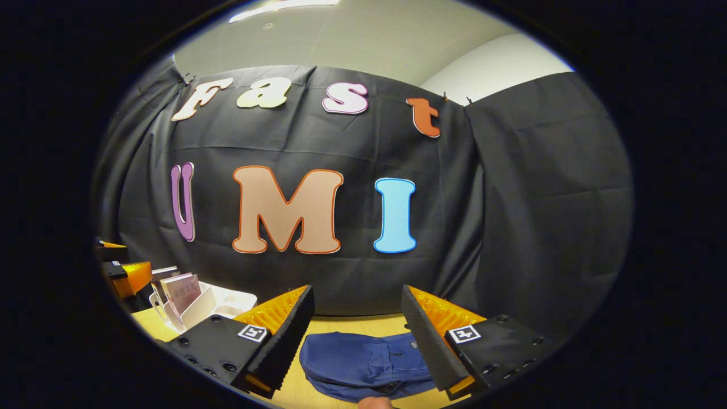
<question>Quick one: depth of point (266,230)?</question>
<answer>527 millimeters.</answer>
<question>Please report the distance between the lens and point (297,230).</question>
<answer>564 millimeters.</answer>
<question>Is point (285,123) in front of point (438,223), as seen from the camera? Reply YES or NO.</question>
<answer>YES.</answer>
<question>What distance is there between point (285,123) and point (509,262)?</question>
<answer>1110 millimeters.</answer>
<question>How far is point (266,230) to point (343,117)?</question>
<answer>574 millimeters.</answer>
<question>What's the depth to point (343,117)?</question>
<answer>656 millimeters.</answer>
